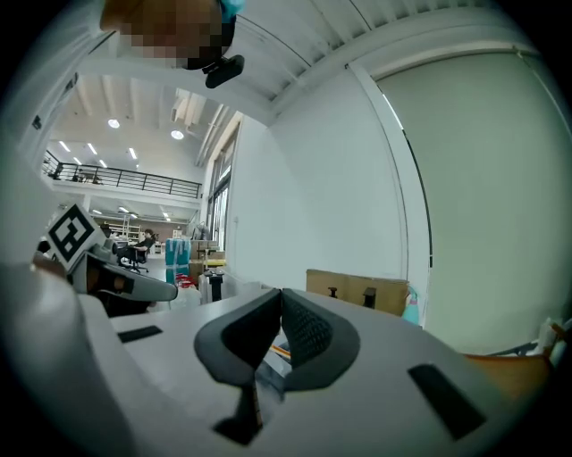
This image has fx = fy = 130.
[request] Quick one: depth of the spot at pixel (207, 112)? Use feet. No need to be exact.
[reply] 11 ft
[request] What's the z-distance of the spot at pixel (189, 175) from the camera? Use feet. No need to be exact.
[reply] 16 ft
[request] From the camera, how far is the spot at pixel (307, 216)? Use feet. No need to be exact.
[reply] 3 ft
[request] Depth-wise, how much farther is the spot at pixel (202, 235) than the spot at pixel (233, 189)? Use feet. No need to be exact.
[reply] 6 ft
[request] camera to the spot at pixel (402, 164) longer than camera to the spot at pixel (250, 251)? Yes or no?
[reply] No
